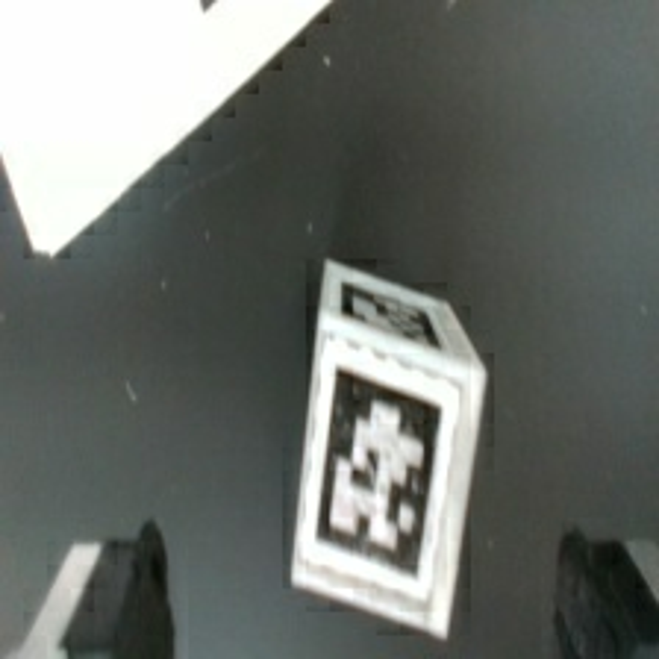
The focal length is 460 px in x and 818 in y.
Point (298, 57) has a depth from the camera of 4.2 in.
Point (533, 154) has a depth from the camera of 4.2 in.
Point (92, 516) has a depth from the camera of 4.8 in.
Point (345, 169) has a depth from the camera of 4.3 in.
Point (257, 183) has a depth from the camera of 4.3 in.
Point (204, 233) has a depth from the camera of 4.4 in.
